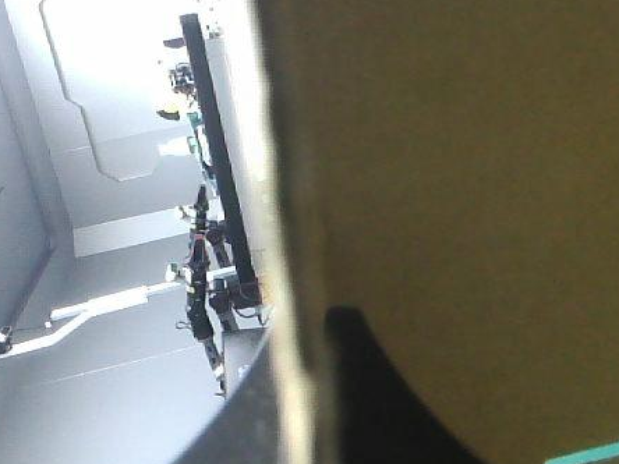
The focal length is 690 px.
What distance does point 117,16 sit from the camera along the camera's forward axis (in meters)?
3.865

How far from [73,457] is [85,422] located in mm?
196

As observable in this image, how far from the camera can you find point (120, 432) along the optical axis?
343.3cm

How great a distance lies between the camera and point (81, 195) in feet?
14.313

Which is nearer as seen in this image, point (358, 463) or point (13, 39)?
point (358, 463)

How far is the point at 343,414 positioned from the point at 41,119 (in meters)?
4.328

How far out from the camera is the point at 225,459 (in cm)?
7.6

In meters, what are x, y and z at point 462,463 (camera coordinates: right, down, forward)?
(0.016, 0.024, 0.075)

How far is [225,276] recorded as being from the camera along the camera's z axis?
6.953 ft

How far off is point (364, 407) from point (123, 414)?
3.665 meters

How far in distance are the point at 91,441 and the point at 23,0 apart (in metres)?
2.346

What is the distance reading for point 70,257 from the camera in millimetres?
4509

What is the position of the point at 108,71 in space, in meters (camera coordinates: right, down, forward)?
(-1.184, -0.945, 4.012)

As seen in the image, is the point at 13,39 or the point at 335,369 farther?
the point at 13,39

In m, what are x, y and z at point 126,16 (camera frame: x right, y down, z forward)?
(-1.045, -1.234, 3.870)

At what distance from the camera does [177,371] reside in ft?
12.228

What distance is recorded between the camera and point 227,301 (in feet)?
7.009

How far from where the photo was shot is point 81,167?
4.273m

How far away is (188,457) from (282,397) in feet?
0.053

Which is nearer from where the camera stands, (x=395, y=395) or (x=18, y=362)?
(x=395, y=395)

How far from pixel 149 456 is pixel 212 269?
1.528m
